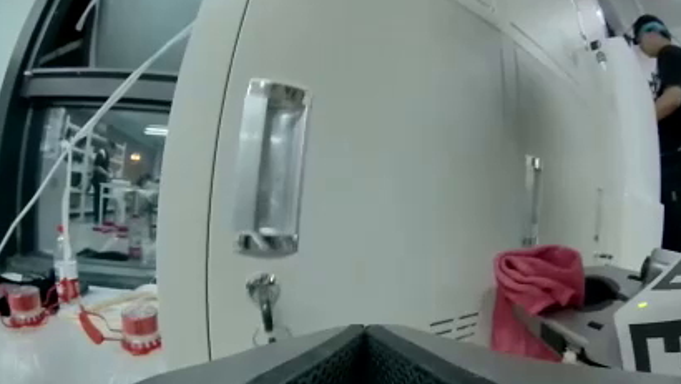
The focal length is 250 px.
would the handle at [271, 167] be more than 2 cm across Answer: yep
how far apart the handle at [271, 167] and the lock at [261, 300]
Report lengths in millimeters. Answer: about 84 mm
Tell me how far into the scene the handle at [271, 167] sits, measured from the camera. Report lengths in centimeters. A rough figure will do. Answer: about 15 cm
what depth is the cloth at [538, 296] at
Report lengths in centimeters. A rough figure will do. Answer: about 16 cm
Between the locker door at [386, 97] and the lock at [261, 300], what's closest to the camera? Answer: the lock
